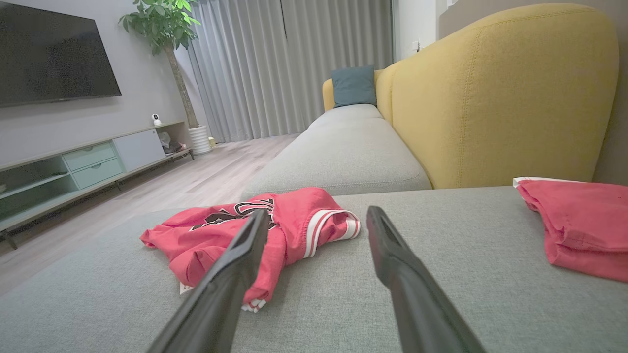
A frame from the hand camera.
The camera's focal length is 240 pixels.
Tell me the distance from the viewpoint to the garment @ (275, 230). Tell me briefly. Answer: Maybe 0.28 m.
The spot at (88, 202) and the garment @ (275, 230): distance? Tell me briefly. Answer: Around 2.68 m, point to point.
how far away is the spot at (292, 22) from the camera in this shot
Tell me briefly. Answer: Depth: 3.43 m.
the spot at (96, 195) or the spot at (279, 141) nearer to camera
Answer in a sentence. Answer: It looks like the spot at (96, 195) is nearer.
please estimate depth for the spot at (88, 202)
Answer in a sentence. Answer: I'd say 2.10 m.
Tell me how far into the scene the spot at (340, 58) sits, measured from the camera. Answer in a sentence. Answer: It's roughly 3.48 m from the lens.
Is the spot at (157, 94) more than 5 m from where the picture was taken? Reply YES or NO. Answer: NO.
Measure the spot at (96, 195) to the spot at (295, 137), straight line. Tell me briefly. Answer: 2.38 m
